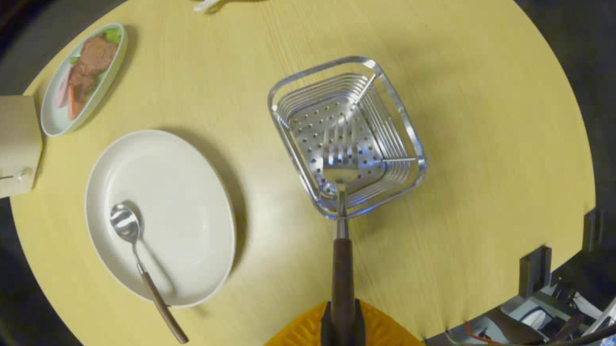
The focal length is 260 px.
Tell me if the surface at x=226, y=243 is nearer to the camera than 600 mm. (yes/no) -> yes
How far from the surface at x=428, y=237 is the surface at x=226, y=243? A rough figure will do. -> roughly 218 mm
What is the distance between the camera and the surface at x=539, y=154? A rough figure will do. -> roughly 257 mm
depth of the surface at x=531, y=125
A rough figure will do. -> roughly 258 mm
What distance separates the surface at x=534, y=250 from the camera? A rough figure will do. -> roughly 253 mm
Who is nearer to the camera, the surface at x=428, y=237 or the surface at x=297, y=325? -> the surface at x=297, y=325
